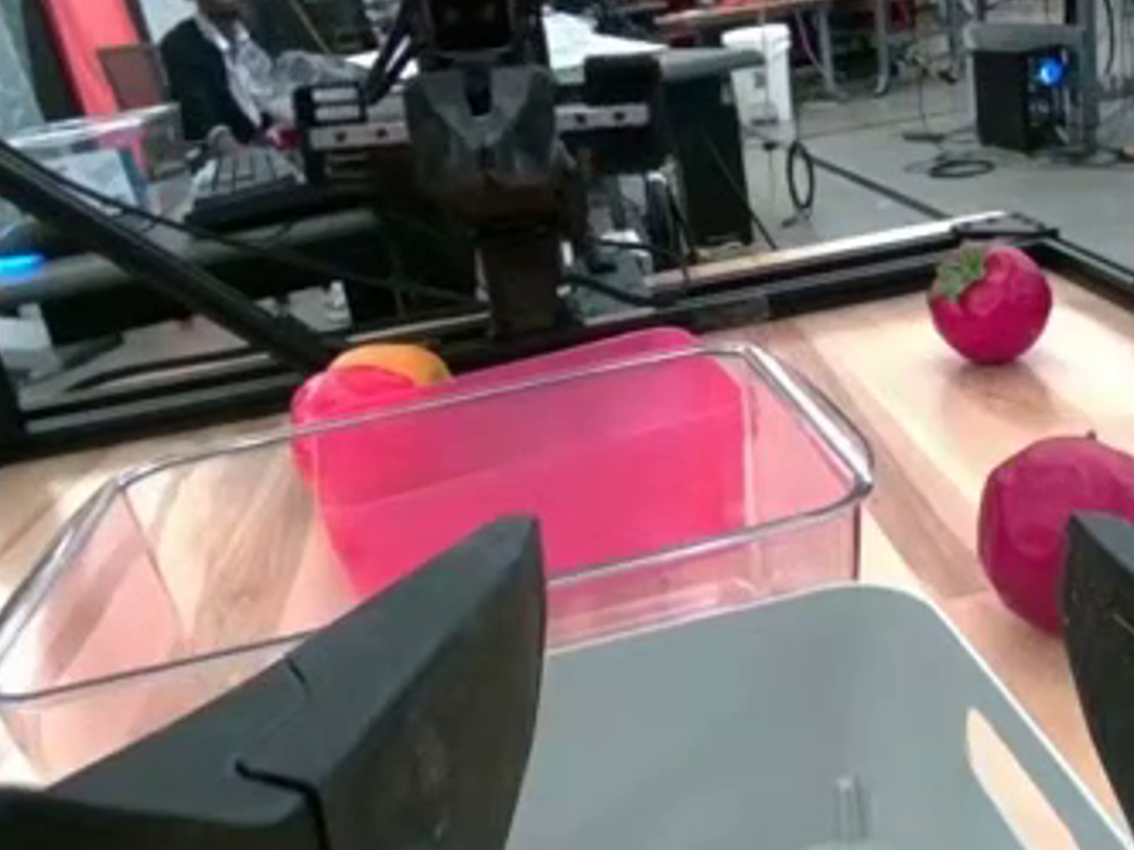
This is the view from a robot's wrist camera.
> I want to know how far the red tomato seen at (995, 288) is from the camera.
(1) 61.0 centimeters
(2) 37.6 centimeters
1
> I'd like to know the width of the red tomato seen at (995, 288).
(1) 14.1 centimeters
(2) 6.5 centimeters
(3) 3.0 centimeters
2
